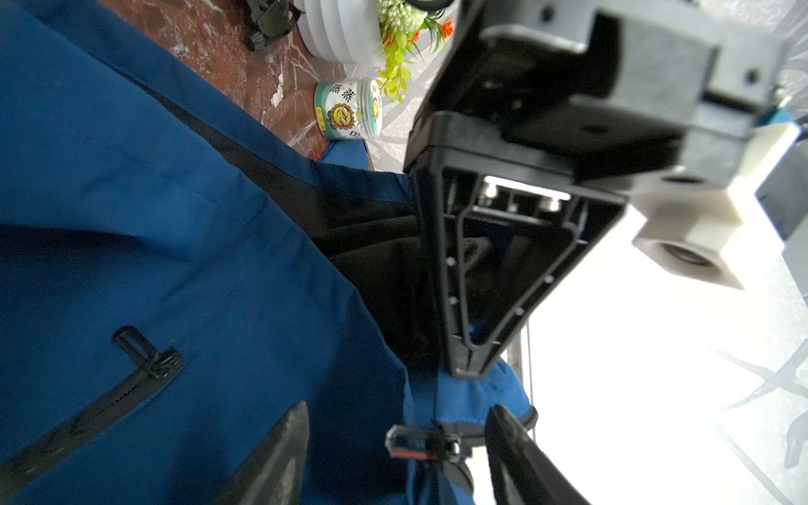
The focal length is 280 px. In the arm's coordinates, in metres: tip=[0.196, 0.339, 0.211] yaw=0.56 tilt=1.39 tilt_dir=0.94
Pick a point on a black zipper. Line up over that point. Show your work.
Black zipper: at (113, 402)
Where the gripper would land: (46, 375)
Error right in the picture ~ 0.014 m
Error up in the picture ~ -0.018 m
Picture right, in the arm's axes = (cos(yaw), sin(yaw)) = (cos(0.56), sin(0.56)) = (0.847, 0.531)
Picture up, in the arm's axes = (-sin(yaw), cos(yaw)) = (-0.531, 0.847)
Move = error right * picture right + error up * picture up = 0.014 * (0.847, 0.531) + (-0.018) * (-0.531, 0.847) = (0.021, -0.008) m
Target = tip + move = (0.196, 0.339) + (0.021, -0.008) = (0.217, 0.331) m
Distance to move = sqrt(0.021**2 + (-0.008)**2) = 0.022 m
Lined up before moving (within 0.02 m)? 0.022 >= 0.02, so no
